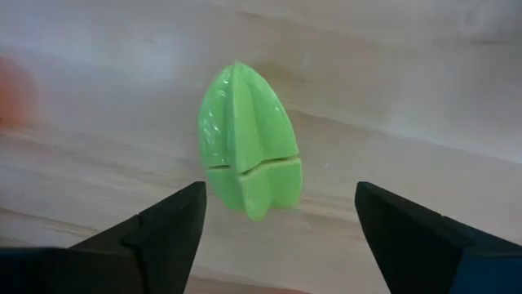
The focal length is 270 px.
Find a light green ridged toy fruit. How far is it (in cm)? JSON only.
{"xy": [248, 147], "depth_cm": 11.8}
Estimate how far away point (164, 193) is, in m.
0.18
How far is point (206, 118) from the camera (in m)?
0.12
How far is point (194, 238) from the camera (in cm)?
9.2
